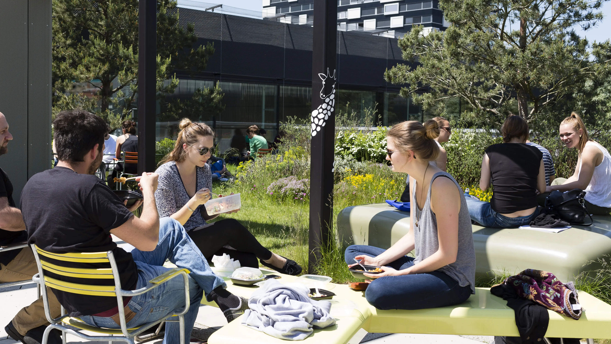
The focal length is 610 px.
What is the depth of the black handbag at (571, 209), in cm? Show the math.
Endpoints: (545, 197), (591, 224)
Actual size ≈ 42.0 cm
Size in pixels = √((591 - 545)² + (224 - 197)²) = 53 px
Distance from the camera = focal length × actual size / size in pixels = 610 × 42.0 / 53 = 483.4 cm
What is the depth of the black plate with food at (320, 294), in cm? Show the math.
Endpoints: (309, 291), (335, 294)
Actual size ≈ 12.8 cm
Size in pixels = √((335 - 309)² + (294 - 291)²) = 26 px
Distance from the camera = focal length × actual size / size in pixels = 610 × 12.8 / 26 = 300.3 cm
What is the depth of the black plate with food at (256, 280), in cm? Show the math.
Endpoints: (232, 282), (280, 277)
Actual size ≈ 27.3 cm
Size in pixels = √((280 - 232)² + (282 - 277)²) = 48 px
Distance from the camera = focal length × actual size / size in pixels = 610 × 27.3 / 48 = 346.9 cm
